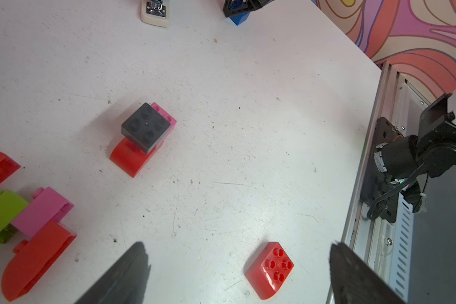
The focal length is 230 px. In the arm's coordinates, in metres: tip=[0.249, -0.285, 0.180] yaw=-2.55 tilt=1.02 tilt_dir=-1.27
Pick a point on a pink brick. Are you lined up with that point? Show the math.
Pink brick: pixel (49, 206)
Where the gripper would land, going straight down: (165, 255)
Offset right in the picture ≈ -0.100 m
Offset up in the picture ≈ 0.032 m
Picture right, in the arm's axes = (cos(yaw), sin(yaw)) = (cos(-2.55), sin(-2.55)) = (-0.830, -0.558)
Picture up, in the arm's axes = (-sin(yaw), cos(yaw)) = (0.558, -0.830)
Move = offset right · picture right + offset up · picture up = -0.100 · (-0.830, -0.558) + 0.032 · (0.558, -0.830) = (0.101, 0.029) m
Goal = tip + move = (0.249, -0.285) + (0.101, 0.029) = (0.350, -0.256) m
Distance to move = √(0.101² + 0.029²) = 0.105 m
Lined up (within 0.02 m)? 0.105 ≥ 0.02, so no
